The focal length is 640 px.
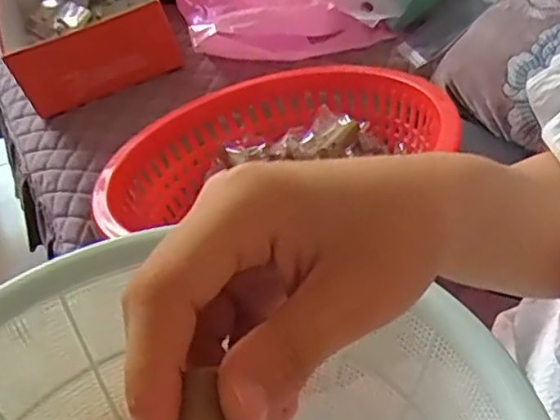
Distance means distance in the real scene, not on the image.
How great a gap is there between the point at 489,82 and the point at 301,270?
527mm

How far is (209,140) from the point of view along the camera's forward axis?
0.697 meters

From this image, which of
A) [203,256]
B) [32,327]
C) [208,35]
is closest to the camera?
[203,256]

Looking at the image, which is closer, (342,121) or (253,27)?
(342,121)

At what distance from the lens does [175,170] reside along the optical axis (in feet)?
2.225

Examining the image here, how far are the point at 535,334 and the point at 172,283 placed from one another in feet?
1.158

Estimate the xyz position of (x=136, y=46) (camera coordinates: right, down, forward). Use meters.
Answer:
(-0.171, -0.197, 0.770)

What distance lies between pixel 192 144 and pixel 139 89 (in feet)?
0.543

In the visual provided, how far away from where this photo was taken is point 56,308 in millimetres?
387

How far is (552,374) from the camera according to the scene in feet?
1.269

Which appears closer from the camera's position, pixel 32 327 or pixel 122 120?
pixel 32 327

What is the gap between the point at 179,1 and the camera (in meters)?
0.906

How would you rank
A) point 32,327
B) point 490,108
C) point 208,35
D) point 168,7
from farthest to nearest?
point 168,7
point 208,35
point 490,108
point 32,327

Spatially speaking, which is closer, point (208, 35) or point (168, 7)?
point (208, 35)

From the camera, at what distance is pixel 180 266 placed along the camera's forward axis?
0.160 metres

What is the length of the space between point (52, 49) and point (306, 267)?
664 millimetres

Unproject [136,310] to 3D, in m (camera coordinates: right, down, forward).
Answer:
(-0.034, 0.024, 0.158)

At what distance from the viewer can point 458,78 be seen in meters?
0.676

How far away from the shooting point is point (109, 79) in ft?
2.582

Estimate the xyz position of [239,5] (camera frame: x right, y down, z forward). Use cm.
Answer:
(-5.3, -27.2, 83.7)

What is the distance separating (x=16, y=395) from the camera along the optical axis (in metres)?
0.383

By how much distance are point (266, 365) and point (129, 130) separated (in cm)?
66.5
